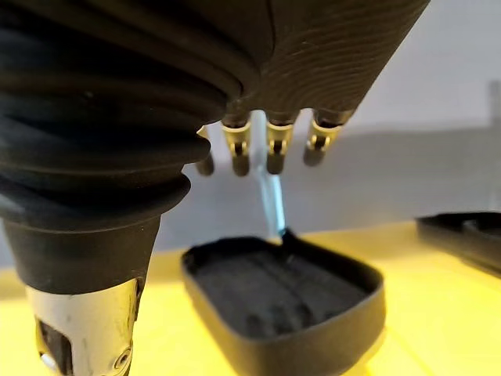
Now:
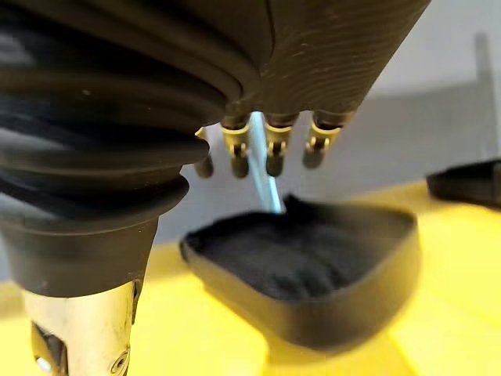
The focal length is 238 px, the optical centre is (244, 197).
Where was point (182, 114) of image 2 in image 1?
on the gripper
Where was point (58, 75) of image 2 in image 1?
on the gripper
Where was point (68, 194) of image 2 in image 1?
on the gripper
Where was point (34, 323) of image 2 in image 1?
on the gripper
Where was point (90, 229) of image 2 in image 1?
on the gripper
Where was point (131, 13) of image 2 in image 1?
on the gripper
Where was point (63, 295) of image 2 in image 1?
on the gripper
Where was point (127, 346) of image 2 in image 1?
on the gripper
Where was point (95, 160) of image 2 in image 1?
on the gripper
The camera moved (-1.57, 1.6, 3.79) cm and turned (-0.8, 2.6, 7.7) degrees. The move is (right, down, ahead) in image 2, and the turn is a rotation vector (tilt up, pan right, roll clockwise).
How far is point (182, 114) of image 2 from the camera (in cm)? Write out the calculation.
In image 1: it moves with the camera, so can't triangulate
Depth by eye ≈ 5.7 cm
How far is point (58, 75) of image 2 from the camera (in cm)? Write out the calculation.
In image 1: it moves with the camera, so can't triangulate
Depth by eye ≈ 3.8 cm
